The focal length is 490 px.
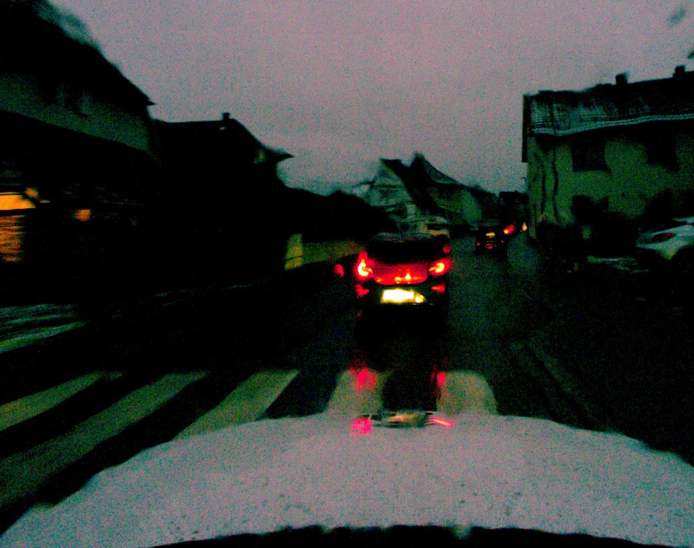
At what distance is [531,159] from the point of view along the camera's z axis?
2848cm

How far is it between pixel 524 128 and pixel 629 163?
27.7 feet

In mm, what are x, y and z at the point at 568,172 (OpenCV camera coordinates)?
(11218, -5022, 23591)

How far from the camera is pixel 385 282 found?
787 cm

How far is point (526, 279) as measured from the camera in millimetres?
13278

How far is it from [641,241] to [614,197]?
13.0 m

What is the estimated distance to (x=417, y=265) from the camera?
7.84 metres

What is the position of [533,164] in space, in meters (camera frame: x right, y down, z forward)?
(10.90, -6.20, 27.27)

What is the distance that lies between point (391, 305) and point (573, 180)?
773 inches

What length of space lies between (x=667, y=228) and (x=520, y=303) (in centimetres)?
451

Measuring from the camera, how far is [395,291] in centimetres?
782

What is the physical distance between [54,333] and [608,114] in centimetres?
2477

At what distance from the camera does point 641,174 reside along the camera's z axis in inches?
879

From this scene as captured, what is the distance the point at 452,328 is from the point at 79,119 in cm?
1602

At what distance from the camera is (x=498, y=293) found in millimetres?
11024

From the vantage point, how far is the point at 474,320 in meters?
7.94

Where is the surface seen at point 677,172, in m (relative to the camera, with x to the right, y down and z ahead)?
(15.71, -4.66, 21.73)

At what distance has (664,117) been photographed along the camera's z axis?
21.6 metres
